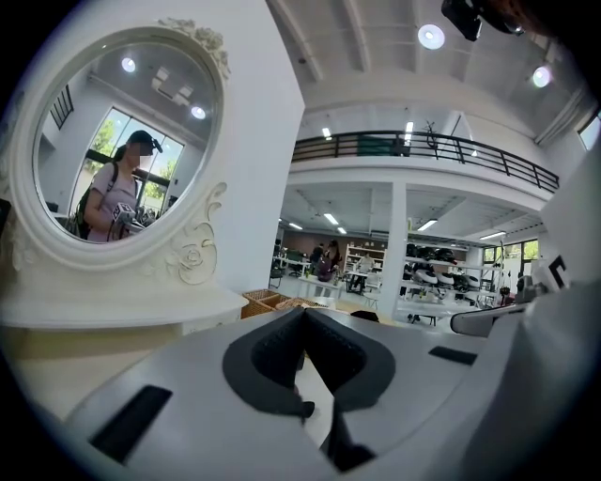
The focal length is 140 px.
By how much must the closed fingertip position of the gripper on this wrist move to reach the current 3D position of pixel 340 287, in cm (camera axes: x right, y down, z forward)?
(71.2, 83.2, 240.5)

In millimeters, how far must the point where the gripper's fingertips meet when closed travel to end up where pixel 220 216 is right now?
401

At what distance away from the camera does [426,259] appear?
179.3cm

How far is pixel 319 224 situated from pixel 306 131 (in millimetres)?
2987

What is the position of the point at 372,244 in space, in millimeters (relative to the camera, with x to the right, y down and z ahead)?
(2468, 181, 4653)

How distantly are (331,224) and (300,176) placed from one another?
7.582ft

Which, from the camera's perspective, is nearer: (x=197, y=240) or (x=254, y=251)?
(x=197, y=240)

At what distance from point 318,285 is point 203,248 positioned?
7.971 ft

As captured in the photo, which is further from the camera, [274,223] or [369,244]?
[369,244]

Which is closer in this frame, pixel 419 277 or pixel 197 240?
pixel 197 240

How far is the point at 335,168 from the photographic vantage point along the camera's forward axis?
2.491m

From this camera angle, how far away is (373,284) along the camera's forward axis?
3.923 m

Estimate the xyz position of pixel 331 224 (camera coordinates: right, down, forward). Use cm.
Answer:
(101.4, -52.2, 467.4)

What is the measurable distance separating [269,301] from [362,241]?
4.942m

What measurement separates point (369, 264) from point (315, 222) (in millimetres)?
2243

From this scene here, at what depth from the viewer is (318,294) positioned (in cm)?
298.2

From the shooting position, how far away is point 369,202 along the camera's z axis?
3.289 m

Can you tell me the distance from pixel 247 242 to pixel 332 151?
3065 mm

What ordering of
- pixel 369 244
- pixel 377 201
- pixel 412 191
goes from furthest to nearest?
1. pixel 369 244
2. pixel 377 201
3. pixel 412 191

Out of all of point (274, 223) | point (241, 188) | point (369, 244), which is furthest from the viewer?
point (369, 244)

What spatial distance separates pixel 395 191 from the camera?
2003mm

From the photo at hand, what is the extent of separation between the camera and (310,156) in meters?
2.943

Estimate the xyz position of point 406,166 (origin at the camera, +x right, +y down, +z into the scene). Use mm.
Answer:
(1750, -1224, 1906)

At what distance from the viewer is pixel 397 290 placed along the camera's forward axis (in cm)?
183.4

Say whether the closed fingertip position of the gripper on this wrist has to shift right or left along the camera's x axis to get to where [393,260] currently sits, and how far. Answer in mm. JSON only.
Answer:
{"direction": "right", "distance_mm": 1387}

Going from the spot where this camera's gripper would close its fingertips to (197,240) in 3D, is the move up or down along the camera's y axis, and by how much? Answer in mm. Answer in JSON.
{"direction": "up", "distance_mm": 52}

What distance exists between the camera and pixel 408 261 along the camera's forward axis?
75.27 inches
